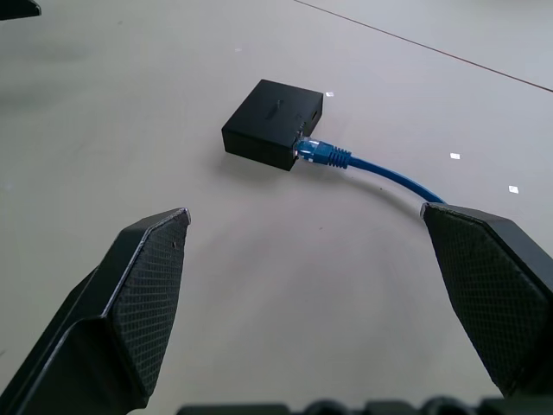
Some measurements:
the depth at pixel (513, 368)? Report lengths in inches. 2.5 inches from the camera.
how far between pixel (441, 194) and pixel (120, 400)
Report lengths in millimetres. Estimated: 177 millimetres.
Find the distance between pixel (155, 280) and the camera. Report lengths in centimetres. Roughly 7.5 centimetres.
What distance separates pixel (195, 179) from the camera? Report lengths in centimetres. That's 20.5 centimetres.
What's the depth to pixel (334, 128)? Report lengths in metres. Approximately 0.229 metres.
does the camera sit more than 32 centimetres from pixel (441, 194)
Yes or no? No
